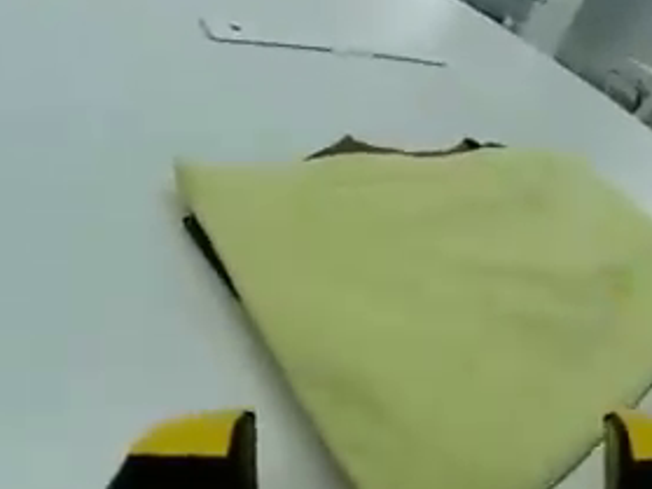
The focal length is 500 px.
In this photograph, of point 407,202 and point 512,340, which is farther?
point 407,202

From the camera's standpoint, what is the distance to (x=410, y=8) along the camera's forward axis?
0.75 m

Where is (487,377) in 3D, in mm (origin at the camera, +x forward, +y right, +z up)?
(195, 66, -57)

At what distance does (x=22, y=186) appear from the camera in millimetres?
205

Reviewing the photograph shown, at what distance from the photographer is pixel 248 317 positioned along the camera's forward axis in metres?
0.19

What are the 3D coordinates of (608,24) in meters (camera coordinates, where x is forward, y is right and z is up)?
(4.096, 2.842, 2.277)

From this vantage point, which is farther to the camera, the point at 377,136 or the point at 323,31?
the point at 323,31

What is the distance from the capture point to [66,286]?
6.89 inches

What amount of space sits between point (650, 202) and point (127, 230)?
485mm

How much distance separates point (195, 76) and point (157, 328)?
224mm

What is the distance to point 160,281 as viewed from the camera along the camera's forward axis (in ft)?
0.63

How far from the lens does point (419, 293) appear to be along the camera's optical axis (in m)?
0.22

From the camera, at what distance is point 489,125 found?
1.443 ft

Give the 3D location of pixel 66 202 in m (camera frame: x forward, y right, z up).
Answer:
(0.207, -0.123, 0.017)

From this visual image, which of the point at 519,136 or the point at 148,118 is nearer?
the point at 148,118

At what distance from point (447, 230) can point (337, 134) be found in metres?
0.11

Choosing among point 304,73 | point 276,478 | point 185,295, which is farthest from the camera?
point 304,73

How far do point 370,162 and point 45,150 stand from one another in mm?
190

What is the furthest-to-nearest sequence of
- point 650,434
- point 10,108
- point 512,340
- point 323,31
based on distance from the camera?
point 323,31
point 10,108
point 512,340
point 650,434

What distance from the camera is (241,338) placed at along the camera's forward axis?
18.5 centimetres

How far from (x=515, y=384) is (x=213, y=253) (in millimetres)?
142

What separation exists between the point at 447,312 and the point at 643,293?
169 mm

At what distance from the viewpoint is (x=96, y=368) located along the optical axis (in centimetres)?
15.5
